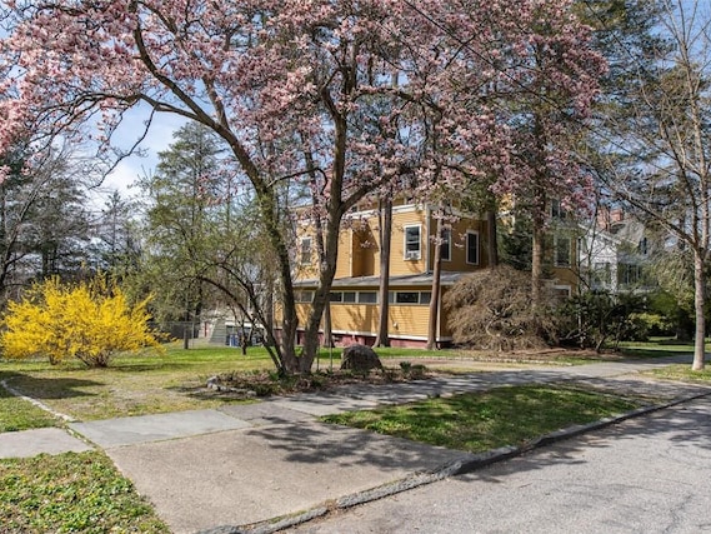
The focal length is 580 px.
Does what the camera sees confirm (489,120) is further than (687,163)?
No

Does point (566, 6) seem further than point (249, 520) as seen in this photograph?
Yes

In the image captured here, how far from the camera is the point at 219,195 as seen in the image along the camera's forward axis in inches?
462

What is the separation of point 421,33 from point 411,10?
433 millimetres

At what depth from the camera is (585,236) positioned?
922 inches

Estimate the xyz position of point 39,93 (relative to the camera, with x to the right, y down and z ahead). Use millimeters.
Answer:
(-4723, -2594, 8599)

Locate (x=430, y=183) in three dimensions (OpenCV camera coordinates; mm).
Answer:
(1408, -1573, 10860)

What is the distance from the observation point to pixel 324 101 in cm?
1045

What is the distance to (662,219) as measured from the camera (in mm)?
14653

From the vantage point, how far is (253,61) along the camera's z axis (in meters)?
9.62

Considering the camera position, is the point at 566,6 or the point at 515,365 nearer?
the point at 566,6

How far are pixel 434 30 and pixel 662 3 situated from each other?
8068 mm

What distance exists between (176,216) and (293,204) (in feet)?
15.0

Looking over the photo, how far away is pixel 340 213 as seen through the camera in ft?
35.7

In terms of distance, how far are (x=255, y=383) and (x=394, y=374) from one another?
10.3 feet

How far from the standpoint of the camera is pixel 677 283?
28.0 metres

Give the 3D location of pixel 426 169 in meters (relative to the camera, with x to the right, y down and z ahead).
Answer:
(1.31, -1.79, 10.60)

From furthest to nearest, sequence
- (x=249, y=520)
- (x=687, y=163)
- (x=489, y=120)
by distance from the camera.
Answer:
(x=687, y=163), (x=489, y=120), (x=249, y=520)

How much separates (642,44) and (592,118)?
769 cm

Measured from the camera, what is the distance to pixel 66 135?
10012 mm

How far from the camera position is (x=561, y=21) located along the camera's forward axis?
33.9 feet

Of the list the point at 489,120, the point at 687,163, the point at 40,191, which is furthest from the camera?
the point at 40,191

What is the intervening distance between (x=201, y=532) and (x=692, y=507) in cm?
394
